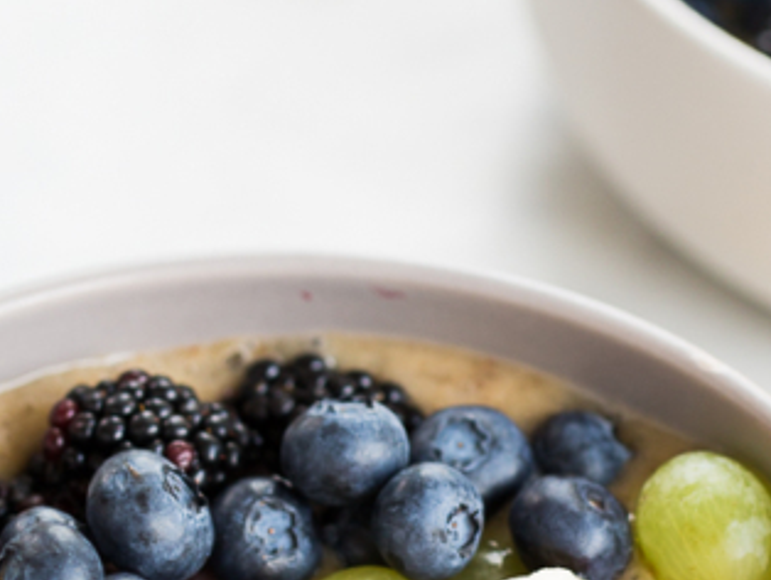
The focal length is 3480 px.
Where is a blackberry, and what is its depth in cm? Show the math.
Location: (133, 426)
Endpoints: (30, 458), (244, 426)
Size in pixels = sqrt((244 - 30)^2 + (458 - 426)^2) = 216 px
Actual size ≈ 2.5 cm
Depth = focal length * actual size / size in pixels = 3480 * 2.5 / 216 = 40.3 cm
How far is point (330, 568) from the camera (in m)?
0.406
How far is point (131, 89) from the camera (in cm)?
53.8
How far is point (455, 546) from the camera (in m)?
0.392
